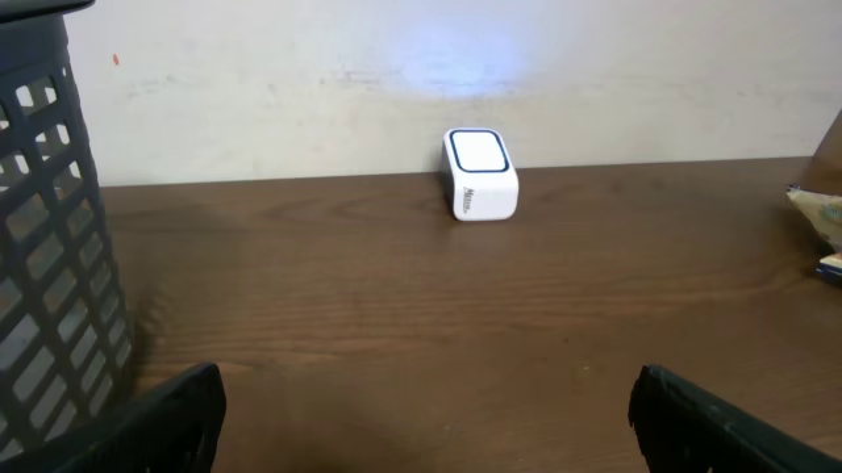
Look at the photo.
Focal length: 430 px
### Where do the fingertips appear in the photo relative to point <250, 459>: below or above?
Above

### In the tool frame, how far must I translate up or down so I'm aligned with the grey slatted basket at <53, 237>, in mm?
Down 25 millimetres

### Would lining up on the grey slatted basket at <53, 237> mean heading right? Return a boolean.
False

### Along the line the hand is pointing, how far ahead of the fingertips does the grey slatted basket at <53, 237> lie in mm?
128 millimetres

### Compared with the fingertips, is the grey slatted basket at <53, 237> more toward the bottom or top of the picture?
Top

